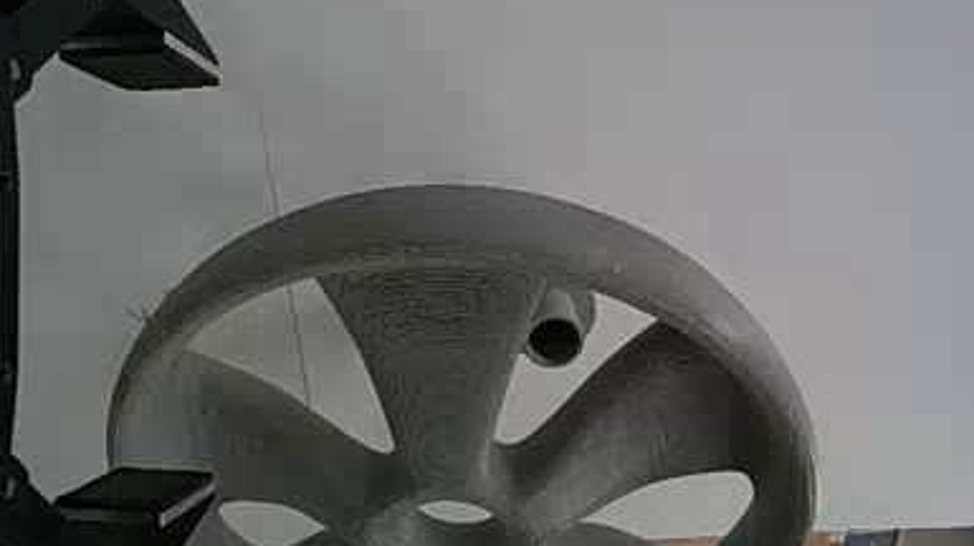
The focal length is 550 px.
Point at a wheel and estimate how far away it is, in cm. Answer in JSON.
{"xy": [433, 259], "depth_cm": 15.5}
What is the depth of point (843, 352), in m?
0.471
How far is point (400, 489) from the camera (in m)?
0.217
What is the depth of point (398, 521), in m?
0.229
